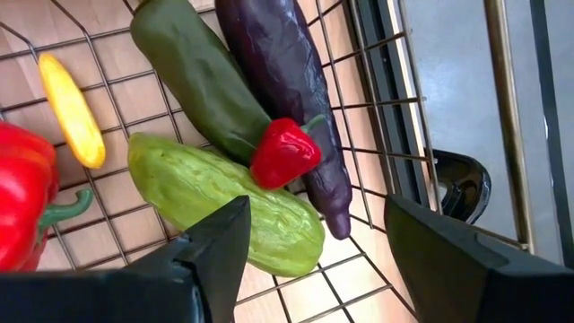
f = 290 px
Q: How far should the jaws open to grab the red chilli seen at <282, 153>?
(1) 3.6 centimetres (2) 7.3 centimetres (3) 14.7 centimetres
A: (1) 3.6 centimetres
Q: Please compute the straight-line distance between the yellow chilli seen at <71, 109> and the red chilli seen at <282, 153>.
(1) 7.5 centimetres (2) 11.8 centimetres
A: (2) 11.8 centimetres
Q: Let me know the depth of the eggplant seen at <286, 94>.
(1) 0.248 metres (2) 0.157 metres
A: (2) 0.157 metres
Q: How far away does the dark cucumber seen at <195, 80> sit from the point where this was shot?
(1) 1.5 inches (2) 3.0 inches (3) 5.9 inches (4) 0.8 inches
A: (3) 5.9 inches
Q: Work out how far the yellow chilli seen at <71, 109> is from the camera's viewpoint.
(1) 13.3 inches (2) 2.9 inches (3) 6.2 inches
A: (3) 6.2 inches
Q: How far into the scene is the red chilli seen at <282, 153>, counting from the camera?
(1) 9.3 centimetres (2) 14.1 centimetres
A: (2) 14.1 centimetres
